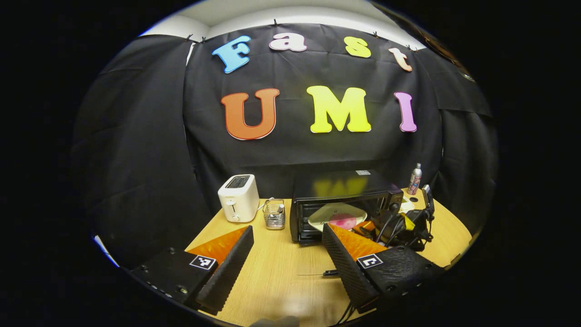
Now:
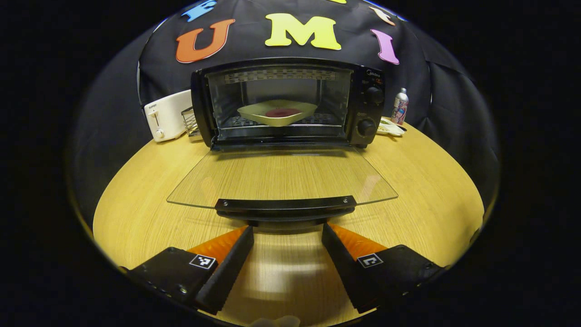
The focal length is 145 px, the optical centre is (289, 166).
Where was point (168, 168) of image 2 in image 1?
[259, 250]
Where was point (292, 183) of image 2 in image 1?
hidden
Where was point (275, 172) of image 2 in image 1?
hidden
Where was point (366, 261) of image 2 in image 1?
on the gripper
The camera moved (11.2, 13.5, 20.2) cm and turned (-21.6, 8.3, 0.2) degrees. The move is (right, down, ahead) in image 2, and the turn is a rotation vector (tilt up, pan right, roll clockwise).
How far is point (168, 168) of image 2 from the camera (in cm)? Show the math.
Match in image 1: (259, 250)
Lens distortion: too large to triangulate
Depth by eye ≈ 23.0 cm
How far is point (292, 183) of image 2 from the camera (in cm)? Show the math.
Match in image 1: hidden, so can't triangulate
Depth by eye ≈ 20.3 cm
